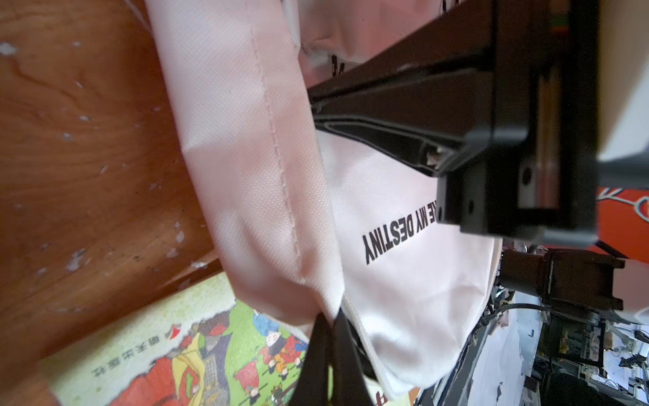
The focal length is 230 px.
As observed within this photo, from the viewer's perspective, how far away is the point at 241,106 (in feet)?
0.271

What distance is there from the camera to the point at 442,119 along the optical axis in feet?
0.246

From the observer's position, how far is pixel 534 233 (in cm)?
6.9

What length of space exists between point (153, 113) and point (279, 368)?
0.151 metres

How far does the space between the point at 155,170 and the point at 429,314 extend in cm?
22.4

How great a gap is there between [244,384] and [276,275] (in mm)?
91

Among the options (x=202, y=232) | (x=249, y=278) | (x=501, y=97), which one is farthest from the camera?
(x=202, y=232)

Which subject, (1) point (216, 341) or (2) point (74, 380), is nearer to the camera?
(2) point (74, 380)

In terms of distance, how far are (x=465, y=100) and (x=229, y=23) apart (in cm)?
8.4

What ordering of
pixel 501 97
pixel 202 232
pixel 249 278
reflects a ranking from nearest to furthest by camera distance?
pixel 501 97
pixel 249 278
pixel 202 232

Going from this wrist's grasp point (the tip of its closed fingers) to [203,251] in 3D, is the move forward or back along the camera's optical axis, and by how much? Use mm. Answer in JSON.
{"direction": "forward", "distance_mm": 28}

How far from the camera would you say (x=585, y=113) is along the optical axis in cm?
6.4

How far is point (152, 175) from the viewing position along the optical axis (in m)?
0.108

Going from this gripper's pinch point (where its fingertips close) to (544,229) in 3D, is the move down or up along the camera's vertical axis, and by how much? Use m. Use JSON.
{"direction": "up", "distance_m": 0.041}

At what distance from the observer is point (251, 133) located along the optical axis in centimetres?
8.4

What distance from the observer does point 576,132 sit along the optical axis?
65 millimetres

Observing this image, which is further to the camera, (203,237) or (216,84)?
(203,237)

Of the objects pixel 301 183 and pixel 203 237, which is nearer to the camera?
pixel 301 183

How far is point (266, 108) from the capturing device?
85 millimetres

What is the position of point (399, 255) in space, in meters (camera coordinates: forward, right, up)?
(0.188, 0.057, -0.046)

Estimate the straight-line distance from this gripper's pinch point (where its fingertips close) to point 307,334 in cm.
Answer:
1.2

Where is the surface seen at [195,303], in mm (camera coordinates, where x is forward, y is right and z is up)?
(117, -69, -52)

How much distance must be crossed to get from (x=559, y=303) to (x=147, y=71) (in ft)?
1.665

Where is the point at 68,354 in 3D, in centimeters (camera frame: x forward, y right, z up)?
(9.1, -10.5, -6.0)

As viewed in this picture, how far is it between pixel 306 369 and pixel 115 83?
0.427 ft

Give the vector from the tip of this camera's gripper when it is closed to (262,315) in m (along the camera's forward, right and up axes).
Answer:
(0.043, -0.040, -0.017)

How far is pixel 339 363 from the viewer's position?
0.067m
